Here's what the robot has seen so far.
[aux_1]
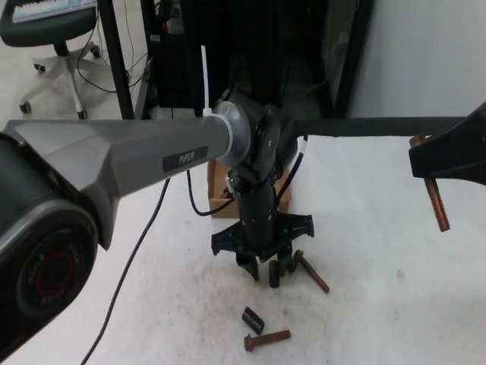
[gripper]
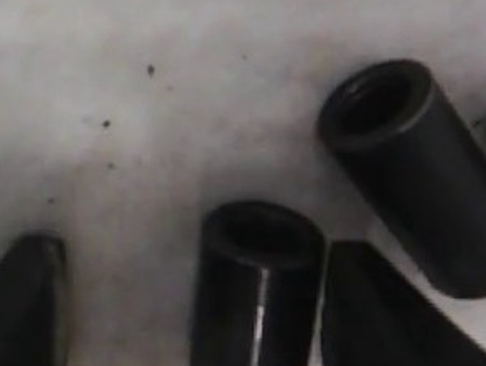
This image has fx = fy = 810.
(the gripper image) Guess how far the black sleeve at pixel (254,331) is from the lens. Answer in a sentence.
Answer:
The black sleeve at pixel (254,331) sits 11.0 cm from the camera.
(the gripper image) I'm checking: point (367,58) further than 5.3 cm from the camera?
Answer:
Yep
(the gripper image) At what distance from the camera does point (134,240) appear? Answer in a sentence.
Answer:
The z-distance from the camera to point (134,240) is 12.2 cm.
